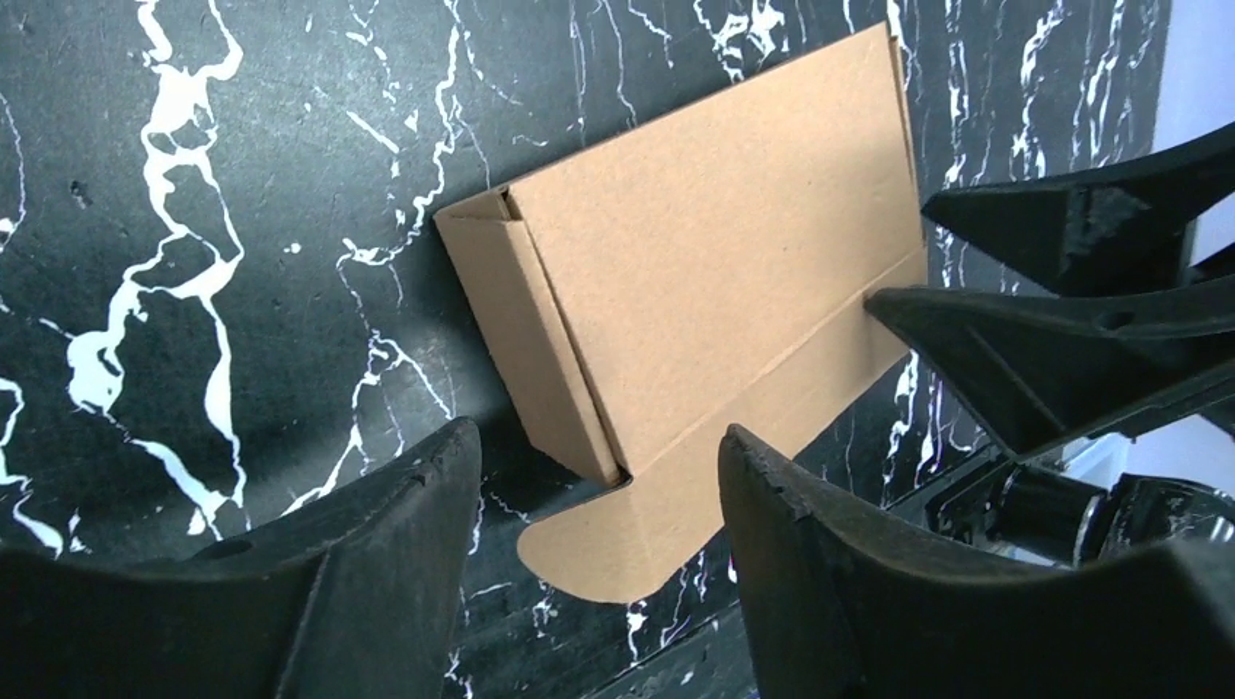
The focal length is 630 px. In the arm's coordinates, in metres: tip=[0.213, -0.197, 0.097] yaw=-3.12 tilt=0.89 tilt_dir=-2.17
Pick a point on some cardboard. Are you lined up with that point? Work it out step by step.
Cardboard: pixel (670, 265)
Where the gripper would land if lowered straight down: (455, 369)
Offset right in the picture ~ 0.045 m
Offset up in the picture ~ 0.037 m
Picture right, in the arm's axes = (cos(yaw), sin(yaw)) = (cos(-3.12), sin(-3.12)) = (-1.000, -0.022)
Picture up, in the arm's axes = (-sin(yaw), cos(yaw)) = (0.022, -1.000)
Move = offset right * picture right + offset up * picture up = 0.045 * (-1.000, -0.022) + 0.037 * (0.022, -1.000) = (-0.044, -0.038) m
New position = tip + move = (0.213, -0.197) + (-0.044, -0.038) = (0.169, -0.235) m
Distance to move = sqrt((-0.044)**2 + (-0.038)**2) = 0.058 m
Lined up (within 0.02 m)? 0.058 >= 0.02, so no
